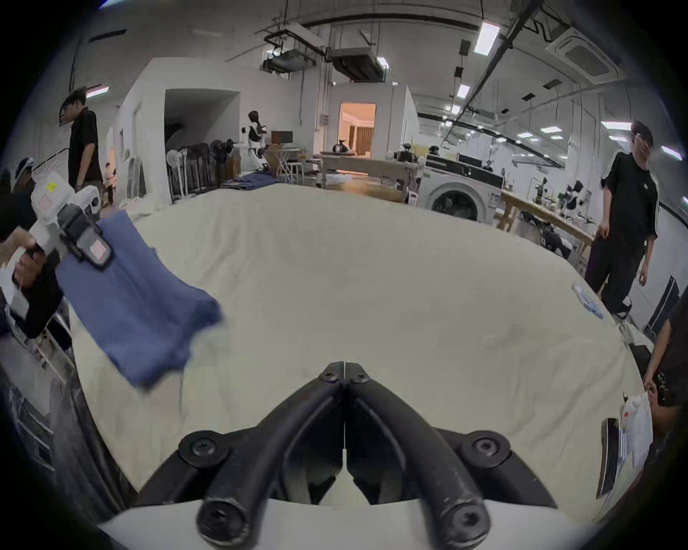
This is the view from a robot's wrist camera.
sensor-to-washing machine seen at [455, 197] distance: 123.8 cm
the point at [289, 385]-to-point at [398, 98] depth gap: 407.4 cm
